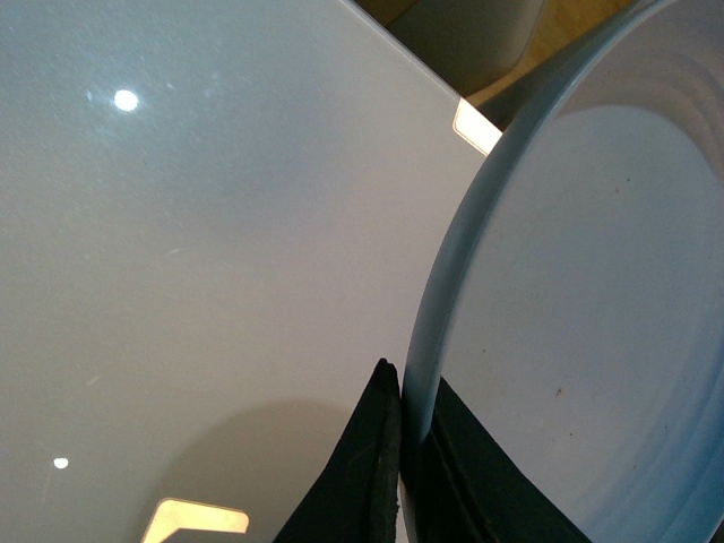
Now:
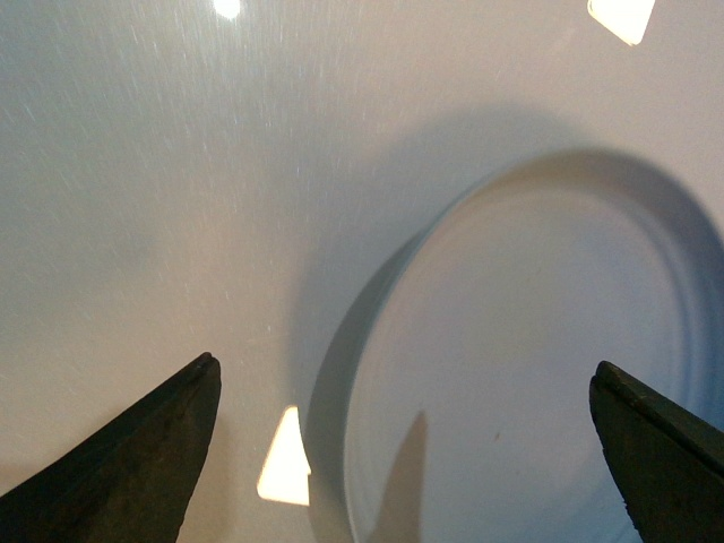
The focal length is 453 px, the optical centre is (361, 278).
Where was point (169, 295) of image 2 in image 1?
out of view
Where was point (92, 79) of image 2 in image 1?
out of view
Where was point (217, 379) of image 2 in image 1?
on the gripper
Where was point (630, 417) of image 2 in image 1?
on the gripper
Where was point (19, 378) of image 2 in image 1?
out of view
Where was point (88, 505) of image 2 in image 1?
on the gripper
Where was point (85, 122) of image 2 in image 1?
out of view
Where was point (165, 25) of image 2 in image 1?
out of view
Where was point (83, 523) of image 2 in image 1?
on the gripper
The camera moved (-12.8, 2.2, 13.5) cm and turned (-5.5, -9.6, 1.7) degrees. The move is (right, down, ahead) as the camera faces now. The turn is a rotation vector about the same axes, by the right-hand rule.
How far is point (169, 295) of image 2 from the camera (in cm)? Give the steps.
Same point in image 1: out of view, so can't triangulate
Estimated depth ≈ 15.4 cm
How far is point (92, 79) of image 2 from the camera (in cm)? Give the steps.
Same point in image 1: out of view, so can't triangulate
Estimated depth ≈ 14.4 cm
